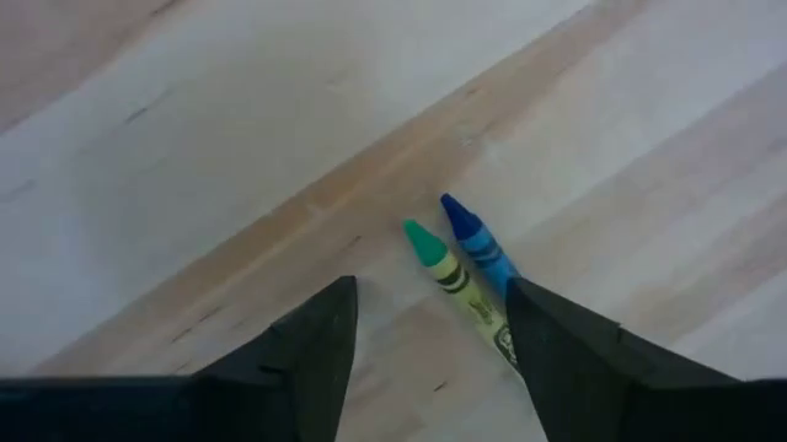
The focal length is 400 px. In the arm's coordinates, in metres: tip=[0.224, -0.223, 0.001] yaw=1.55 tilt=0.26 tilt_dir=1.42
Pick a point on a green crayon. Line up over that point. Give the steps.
Green crayon: pixel (442, 263)
Spot straight below the gripper: (423, 277)
Error right in the picture ≈ 0.003 m
Error up in the picture ≈ 0.008 m
Picture right, in the arm's axes = (cos(yaw), sin(yaw)) = (cos(1.55), sin(1.55)) = (0.021, 1.000)
Picture up, in the arm's axes = (-sin(yaw), cos(yaw)) = (-1.000, 0.021)
Move = error right × picture right + error up × picture up = 0.003 × (0.021, 1.000) + 0.008 × (-1.000, 0.021) = (-0.008, 0.003) m
Target = tip + move = (0.224, -0.223) + (-0.008, 0.003) = (0.216, -0.220) m
Length of the move = √((-0.008)² + 0.003²) = 0.009 m
Lined up to begin with (within 0.02 m)? 0.009 < 0.02, so yes
